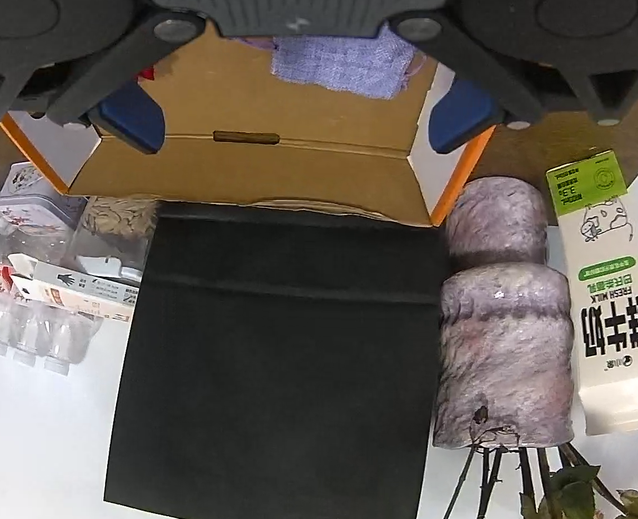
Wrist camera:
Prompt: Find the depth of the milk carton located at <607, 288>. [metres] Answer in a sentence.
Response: The milk carton located at <607, 288> sits about 0.266 m away.

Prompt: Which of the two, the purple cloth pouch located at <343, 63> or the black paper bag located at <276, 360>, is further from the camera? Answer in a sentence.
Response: That's the black paper bag.

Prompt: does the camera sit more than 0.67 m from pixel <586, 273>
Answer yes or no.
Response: No

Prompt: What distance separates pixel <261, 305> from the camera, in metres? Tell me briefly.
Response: 0.330 m.

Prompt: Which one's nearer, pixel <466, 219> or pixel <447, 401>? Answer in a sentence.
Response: The closer one is pixel <447, 401>.

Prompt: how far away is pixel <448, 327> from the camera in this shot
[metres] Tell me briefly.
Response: Depth: 0.327 m.

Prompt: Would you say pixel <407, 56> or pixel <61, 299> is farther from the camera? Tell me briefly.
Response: pixel <61, 299>

